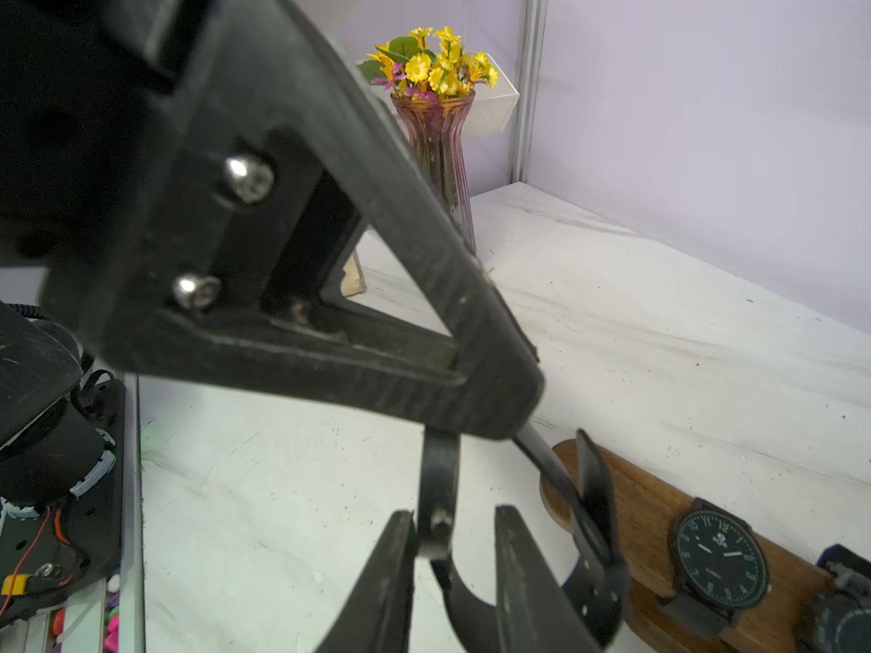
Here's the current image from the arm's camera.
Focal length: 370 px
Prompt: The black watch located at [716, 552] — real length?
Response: Around 5.6 cm, longest side.

